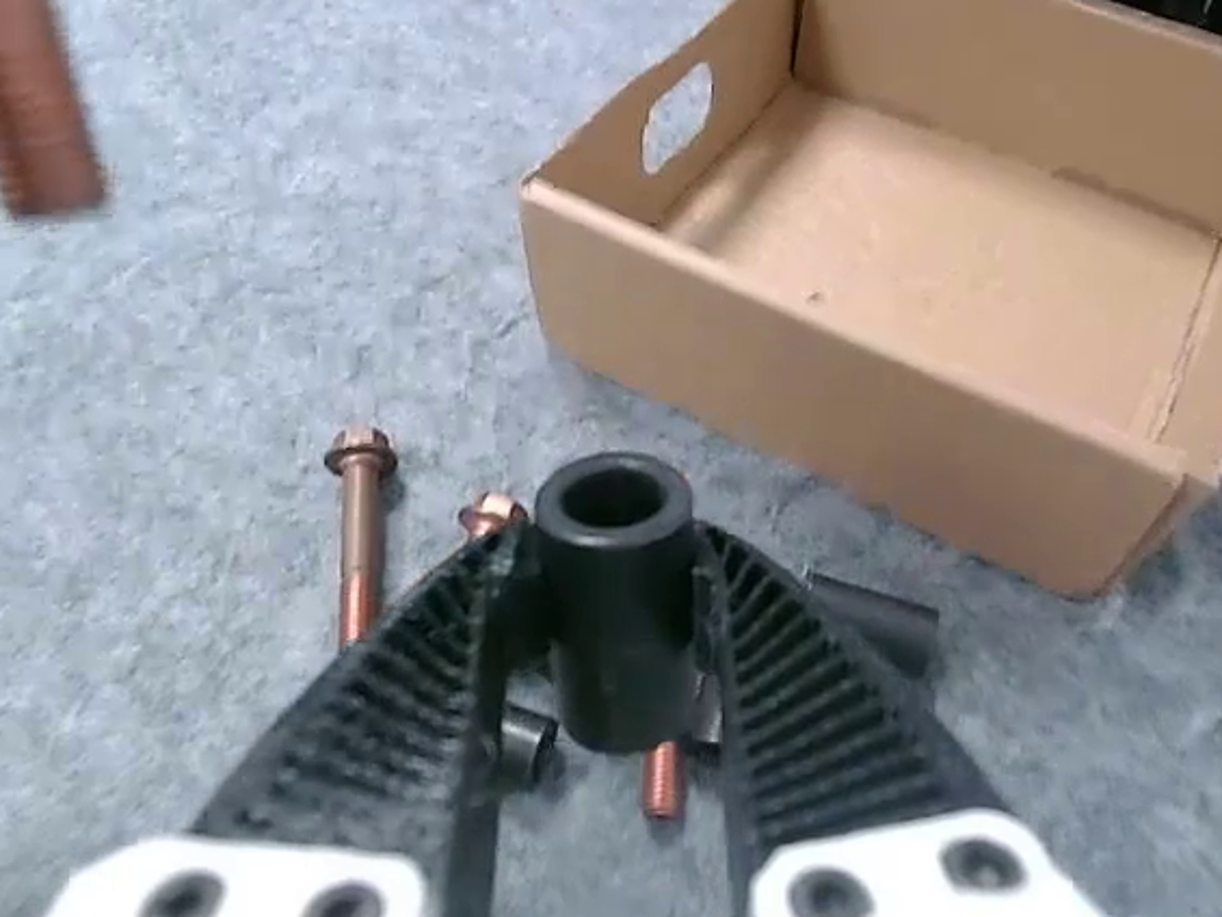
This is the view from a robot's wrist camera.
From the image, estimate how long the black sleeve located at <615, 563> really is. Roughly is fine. 42 mm
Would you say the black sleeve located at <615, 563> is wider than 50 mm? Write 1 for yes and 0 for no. 0
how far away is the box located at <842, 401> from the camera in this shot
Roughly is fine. 261 mm
